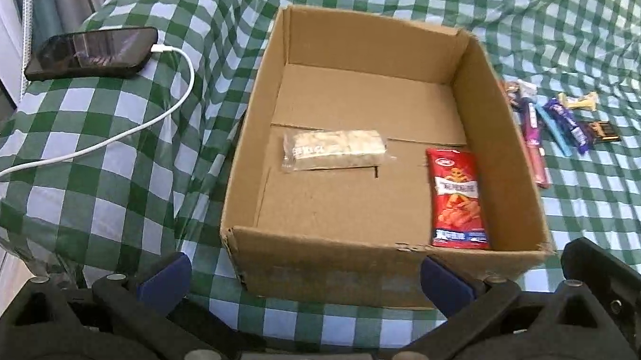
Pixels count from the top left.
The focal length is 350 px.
Input: in camera coordinates (x right, y down, z forward), what is the position of the red snack packet? use millimetres.
Output: (165, 29, 369)
Input: With the camera at the origin and axes x right, y down, z forward, what are the coordinates of the pale cracker pack in millimetres?
Output: (30, -23, 386)
Input: Using the camera axes x right, y down, z forward, what are the x, y, z coordinates of the black phone in millimetres?
Output: (-229, -125, 306)
